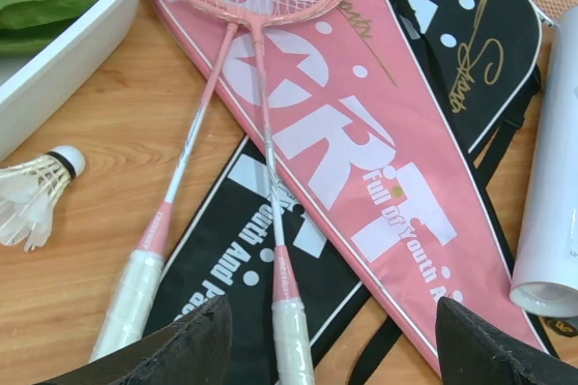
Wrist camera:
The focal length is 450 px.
(1) How far does the hand need to go straight ahead to be even with the white shuttlecock at pixel 9,196? Round it.
Solution: Around 14 cm.
(2) How much approach distance remains between the fingertips and the white racket handle at pixel 140,276? Round it.
Solution: Around 10 cm.
(3) The white racket handle at pixel 140,276 sits on which side of the fingers, left or right?
Solution: Left.
(4) I need to center on the white shuttlecock at pixel 9,196. Shift left or right?
Solution: Left.
